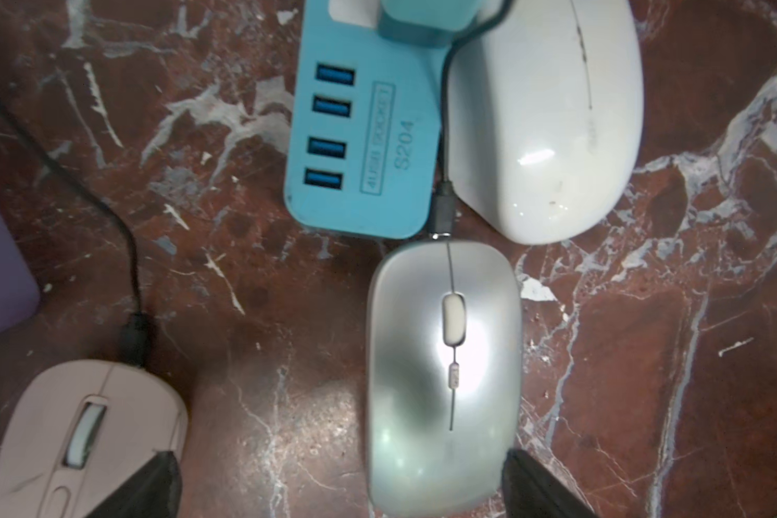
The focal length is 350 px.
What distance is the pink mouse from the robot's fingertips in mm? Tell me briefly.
Roughly 89 mm.
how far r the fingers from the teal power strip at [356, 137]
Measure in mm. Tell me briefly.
My estimate: 94 mm.
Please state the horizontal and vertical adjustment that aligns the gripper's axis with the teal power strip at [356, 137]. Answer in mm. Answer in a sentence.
Shift 6 mm right and 72 mm up.
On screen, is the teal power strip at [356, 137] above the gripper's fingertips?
Yes.
